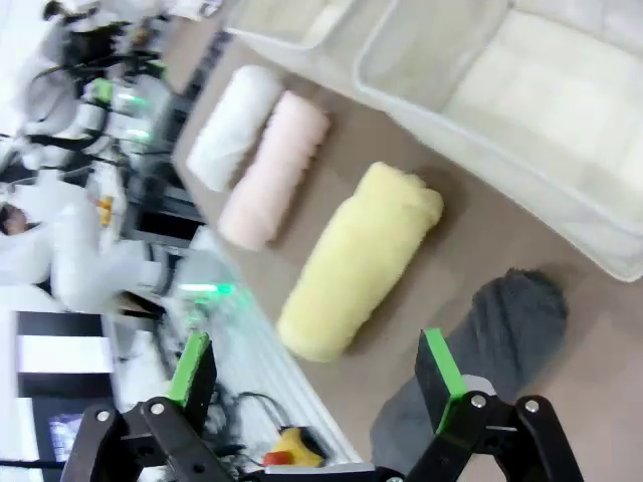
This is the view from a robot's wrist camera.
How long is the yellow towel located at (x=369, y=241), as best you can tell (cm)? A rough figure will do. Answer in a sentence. I make the yellow towel located at (x=369, y=241) about 21 cm.
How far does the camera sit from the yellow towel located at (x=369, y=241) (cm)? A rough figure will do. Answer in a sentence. The camera is 32 cm from the yellow towel located at (x=369, y=241).
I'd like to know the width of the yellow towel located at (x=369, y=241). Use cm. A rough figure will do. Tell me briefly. Something like 8 cm.
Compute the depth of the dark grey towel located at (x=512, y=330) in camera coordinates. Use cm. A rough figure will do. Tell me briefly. Depth: 22 cm.
